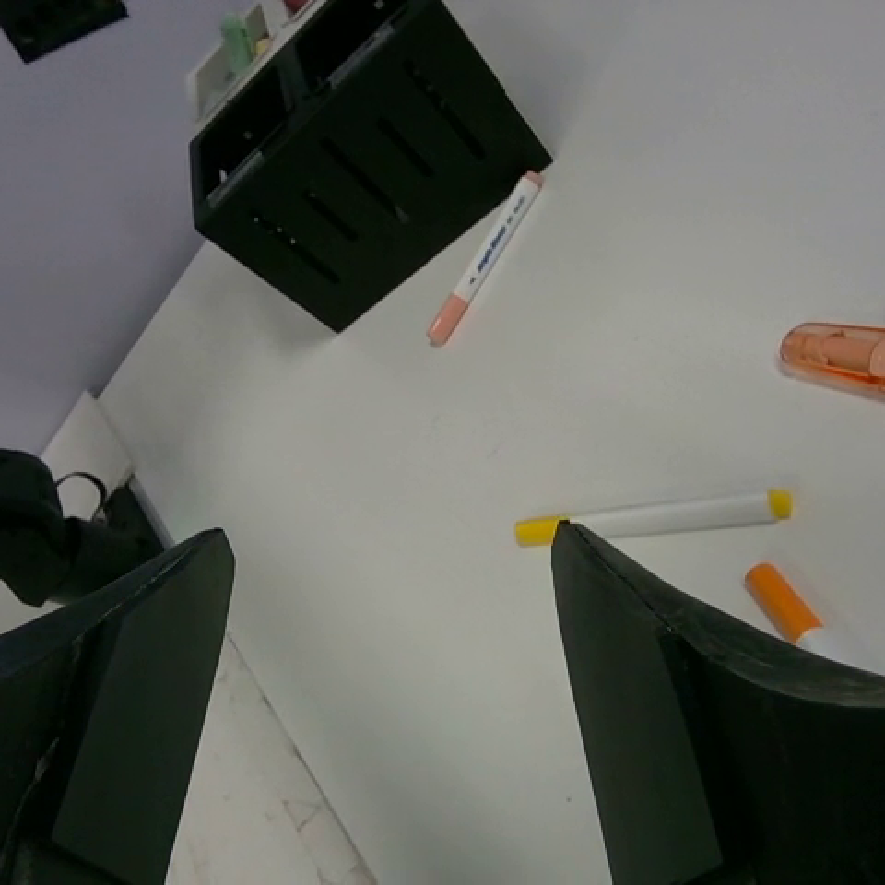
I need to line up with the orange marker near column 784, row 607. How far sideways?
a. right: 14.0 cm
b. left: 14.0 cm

a

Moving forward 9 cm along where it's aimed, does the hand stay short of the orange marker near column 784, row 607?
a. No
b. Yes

a

